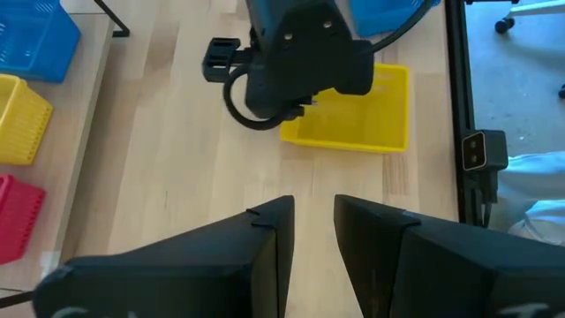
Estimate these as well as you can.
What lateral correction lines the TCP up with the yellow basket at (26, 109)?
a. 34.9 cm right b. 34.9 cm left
b
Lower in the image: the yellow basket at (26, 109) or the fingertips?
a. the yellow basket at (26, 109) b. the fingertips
b
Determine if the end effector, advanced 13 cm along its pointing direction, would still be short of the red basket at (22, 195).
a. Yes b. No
a
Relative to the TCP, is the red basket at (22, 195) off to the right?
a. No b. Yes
a
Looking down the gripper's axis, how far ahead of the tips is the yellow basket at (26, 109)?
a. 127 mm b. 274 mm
b
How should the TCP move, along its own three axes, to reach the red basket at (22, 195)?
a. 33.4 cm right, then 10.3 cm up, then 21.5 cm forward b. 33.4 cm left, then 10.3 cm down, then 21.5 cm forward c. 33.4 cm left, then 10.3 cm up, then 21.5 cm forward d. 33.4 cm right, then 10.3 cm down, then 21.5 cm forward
b
